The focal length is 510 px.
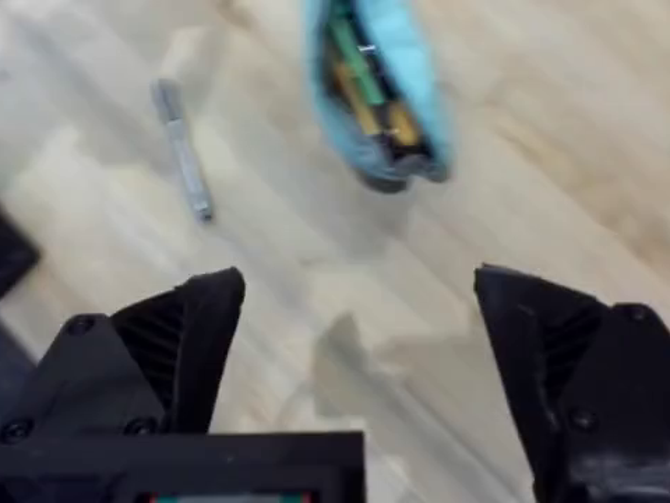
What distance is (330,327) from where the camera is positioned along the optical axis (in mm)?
456

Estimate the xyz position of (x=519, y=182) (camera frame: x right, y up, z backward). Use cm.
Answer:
(16.7, 6.2, -45.3)

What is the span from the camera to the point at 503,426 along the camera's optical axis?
431 millimetres

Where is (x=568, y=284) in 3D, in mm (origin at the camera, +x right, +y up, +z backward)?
(204, -29, -438)

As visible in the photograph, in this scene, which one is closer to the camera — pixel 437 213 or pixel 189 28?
pixel 437 213

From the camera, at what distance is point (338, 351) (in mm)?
453

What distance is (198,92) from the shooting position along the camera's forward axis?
0.493 metres

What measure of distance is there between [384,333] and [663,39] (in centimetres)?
37.3

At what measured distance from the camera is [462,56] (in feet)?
1.547

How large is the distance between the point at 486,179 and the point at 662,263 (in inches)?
6.58

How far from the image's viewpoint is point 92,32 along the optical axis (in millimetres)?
510

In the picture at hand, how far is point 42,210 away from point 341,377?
1.061ft

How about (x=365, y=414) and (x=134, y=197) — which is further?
(x=134, y=197)

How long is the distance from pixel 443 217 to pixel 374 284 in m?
0.086

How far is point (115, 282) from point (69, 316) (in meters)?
0.052

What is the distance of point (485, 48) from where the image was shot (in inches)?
18.52

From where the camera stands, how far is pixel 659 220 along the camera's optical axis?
1.430 ft

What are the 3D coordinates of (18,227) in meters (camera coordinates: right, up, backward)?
(-0.298, 0.023, -0.495)

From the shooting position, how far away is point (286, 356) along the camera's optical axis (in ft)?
1.502

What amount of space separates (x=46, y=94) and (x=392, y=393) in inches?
17.19

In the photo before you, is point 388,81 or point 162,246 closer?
point 388,81

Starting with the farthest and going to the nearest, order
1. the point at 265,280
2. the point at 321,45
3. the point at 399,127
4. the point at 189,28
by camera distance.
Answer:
the point at 189,28 → the point at 265,280 → the point at 399,127 → the point at 321,45

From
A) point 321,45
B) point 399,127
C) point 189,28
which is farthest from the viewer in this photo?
point 189,28
